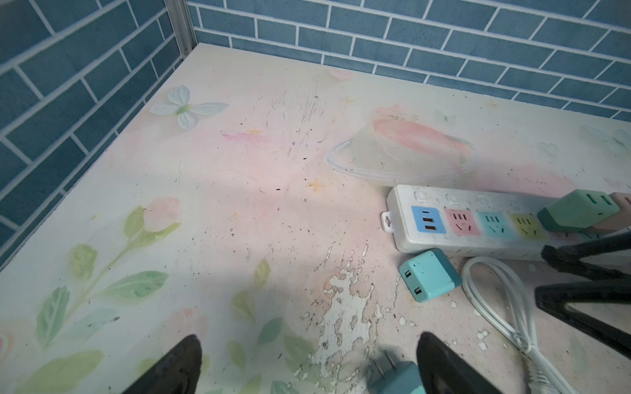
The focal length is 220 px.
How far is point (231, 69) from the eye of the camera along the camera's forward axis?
1.476ft

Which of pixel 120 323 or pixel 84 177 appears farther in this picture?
pixel 84 177

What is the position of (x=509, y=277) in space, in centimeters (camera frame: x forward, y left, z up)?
(26.1, -23.9, -7.3)

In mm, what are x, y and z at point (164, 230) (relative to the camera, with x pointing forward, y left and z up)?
(250, 162, -21)

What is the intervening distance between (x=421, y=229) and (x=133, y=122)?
43.2 centimetres

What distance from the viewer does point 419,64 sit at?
50.3 cm

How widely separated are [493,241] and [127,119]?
0.595 meters

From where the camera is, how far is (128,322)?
0.199 m

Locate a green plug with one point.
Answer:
(580, 209)

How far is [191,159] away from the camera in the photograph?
0.311m

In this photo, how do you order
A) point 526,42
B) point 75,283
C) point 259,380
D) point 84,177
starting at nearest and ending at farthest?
point 259,380 → point 75,283 → point 84,177 → point 526,42

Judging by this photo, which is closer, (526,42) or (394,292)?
(394,292)

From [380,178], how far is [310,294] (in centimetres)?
19.2

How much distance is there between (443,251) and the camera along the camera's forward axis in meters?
0.256

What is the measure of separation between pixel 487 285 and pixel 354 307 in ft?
0.535

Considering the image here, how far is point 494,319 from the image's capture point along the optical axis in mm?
232

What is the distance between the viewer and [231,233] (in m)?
0.256

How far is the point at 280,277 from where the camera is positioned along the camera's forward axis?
234mm
